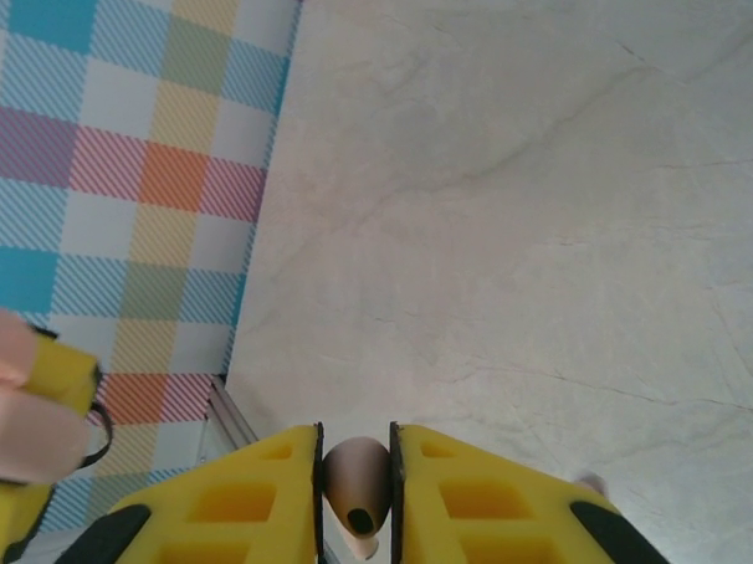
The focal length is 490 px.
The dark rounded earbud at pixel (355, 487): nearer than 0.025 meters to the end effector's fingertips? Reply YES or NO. YES.
